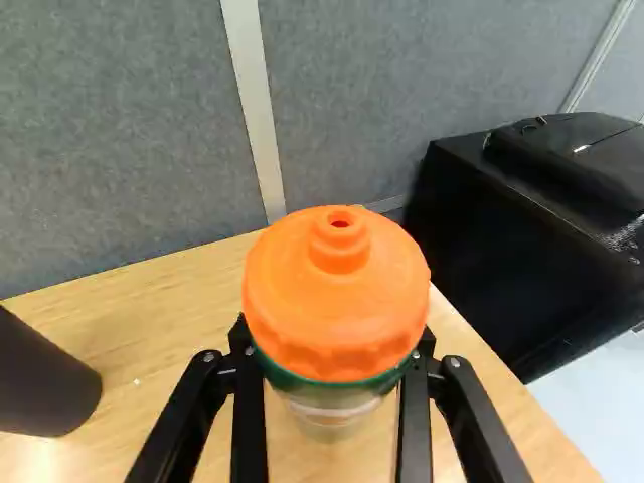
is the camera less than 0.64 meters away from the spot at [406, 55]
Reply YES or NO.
YES
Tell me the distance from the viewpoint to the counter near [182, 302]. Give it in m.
I'd estimate 0.342 meters.
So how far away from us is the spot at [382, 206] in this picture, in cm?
Roughly 61.9 centimeters.
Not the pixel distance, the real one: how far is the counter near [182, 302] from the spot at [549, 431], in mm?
~471 millimeters
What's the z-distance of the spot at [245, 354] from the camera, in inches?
Its depth is about 4.7 inches.
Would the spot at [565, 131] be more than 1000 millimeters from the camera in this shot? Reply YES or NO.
NO
